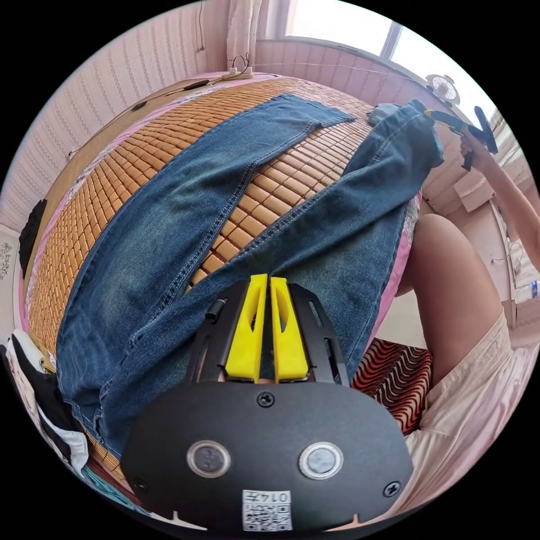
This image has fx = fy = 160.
Q1. Which has the larger distance to the camera, pixel <154, 313> or pixel <291, 162>?
A1. pixel <291, 162>

Q2. Quick check: how far is pixel <154, 313> from pixel <262, 148>?
A2. 38.3cm

Q3. Ranking pixel <381, 388> and pixel <184, 246> by distance from the camera, which comes out farther?
A3. pixel <381, 388>

Q4. What distance separates pixel <262, 148> from the camera?
A4. 28.9cm

Q5. Determine whether pixel <172, 200> is located at a distance greater than 10cm from the camera.
A5. yes

Q6. Camera distance of pixel <391, 373>?
A6. 27.3cm

Q7. Compute the norm of the vector from pixel <291, 162> to pixel <381, 388>.
A7. 54.8cm

